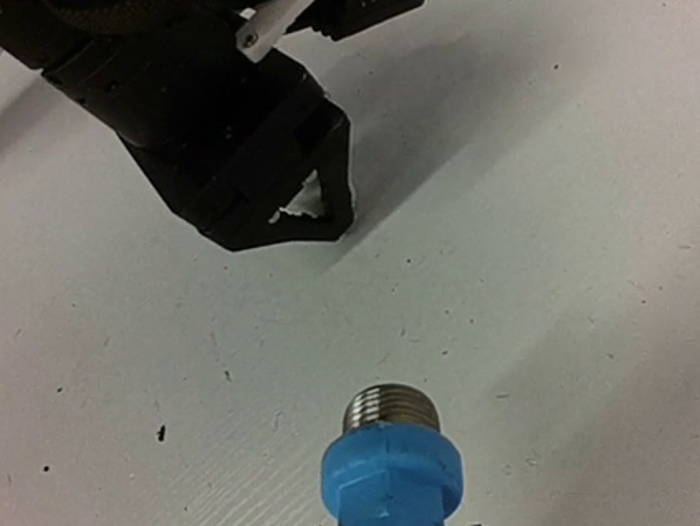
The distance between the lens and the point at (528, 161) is 27 centimetres.
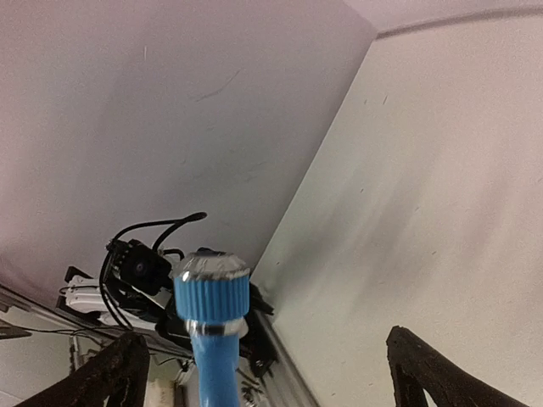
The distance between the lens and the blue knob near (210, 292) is 12 centimetres.
